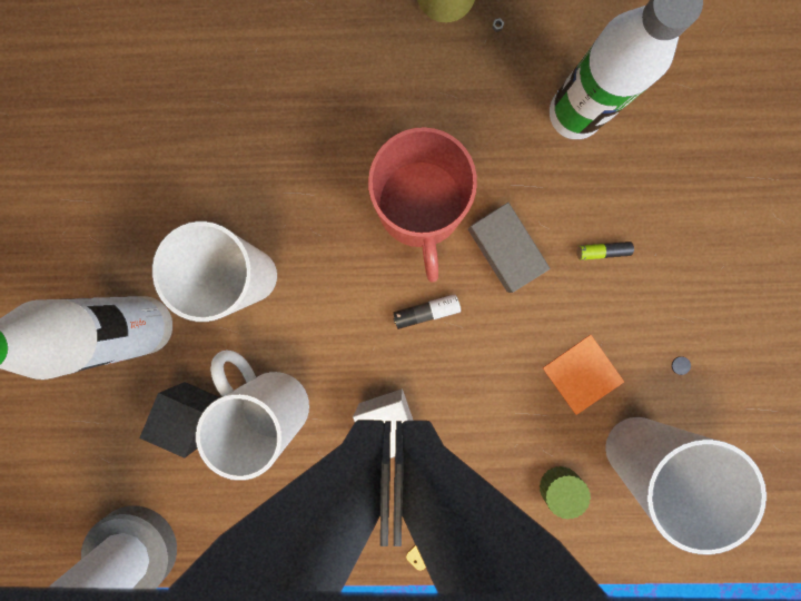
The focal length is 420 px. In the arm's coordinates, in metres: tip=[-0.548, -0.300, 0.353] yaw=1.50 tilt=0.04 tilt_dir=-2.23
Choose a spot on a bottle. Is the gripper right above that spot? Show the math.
Bottle: pixel (80, 334)
Spot straight below the gripper: (406, 333)
Gap right in the image ≈ -0.243 m
Gap up in the image ≈ 0.007 m
Image right, in the arm's axes = (cos(yaw), sin(yaw)) = (cos(1.50), sin(1.50)) = (0.071, 0.997)
Image up, in the arm's axes = (-sin(yaw), cos(yaw)) = (-0.997, 0.071)
Move = gap right · image right + gap up · image up = -0.243 · (0.071, 0.997) + 0.007 · (-0.997, 0.071) = (-0.024, -0.242) m
Target = tip + move = (-0.548, -0.300) + (-0.024, -0.242) = (-0.572, -0.542) m
Length of the move = √((-0.024)² + (-0.242)²) = 0.243 m
Lined up (within 0.02 m)? 0.243 ≥ 0.02, so no
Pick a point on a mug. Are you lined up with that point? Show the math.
Mug: pixel (423, 189)
Spot straight below the gripper: (406, 333)
Gap right in the image ≈ 0.014 m
Gap up in the image ≈ 0.144 m
Image right, in the arm's axes = (cos(yaw), sin(yaw)) = (cos(1.50), sin(1.50)) = (0.071, 0.997)
Image up, in the arm's axes = (-sin(yaw), cos(yaw)) = (-0.997, 0.071)
Move = gap right · image right + gap up · image up = 0.014 · (0.071, 0.997) + 0.144 · (-0.997, 0.071) = (-0.143, 0.024) m
Target = tip + move = (-0.548, -0.300) + (-0.143, 0.024) = (-0.691, -0.276) m
Length of the move = √((-0.143)² + 0.024²) = 0.145 m
Lined up (within 0.02 m)? 0.145 ≥ 0.02, so no
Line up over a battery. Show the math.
Battery: pixel (426, 312)
Spot straight below the gripper: (406, 333)
Gap right in the image ≈ 0.018 m
Gap up in the image ≈ 0.023 m
Image right, in the arm's axes = (cos(yaw), sin(yaw)) = (cos(1.50), sin(1.50)) = (0.071, 0.997)
Image up, in the arm's axes = (-sin(yaw), cos(yaw)) = (-0.997, 0.071)
Move = gap right · image right + gap up · image up = 0.018 · (0.071, 0.997) + 0.023 · (-0.997, 0.071) = (-0.022, 0.020) m
Target = tip + move = (-0.548, -0.300) + (-0.022, 0.020) = (-0.570, -0.280) m
Length of the move = √((-0.022)² + 0.020²) = 0.030 m
Lined up already (within 0.02 m)? 0.030 ≥ 0.02, so no
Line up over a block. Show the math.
Block: pixel (508, 248)
Spot straight below the gripper: (406, 333)
Gap right in the image ≈ 0.095 m
Gap up in the image ≈ 0.085 m
Image right, in the arm's axes = (cos(yaw), sin(yaw)) = (cos(1.50), sin(1.50)) = (0.071, 0.997)
Image up, in the arm's axes = (-sin(yaw), cos(yaw)) = (-0.997, 0.071)
Move = gap right · image right + gap up · image up = 0.095 · (0.071, 0.997) + 0.085 · (-0.997, 0.071) = (-0.078, 0.101) m
Target = tip + move = (-0.548, -0.300) + (-0.078, 0.101) = (-0.626, -0.199) m
Length of the move = √((-0.078)² + 0.101²) = 0.128 m
Lined up already (within 0.02 m)? 0.128 ≥ 0.02, so no
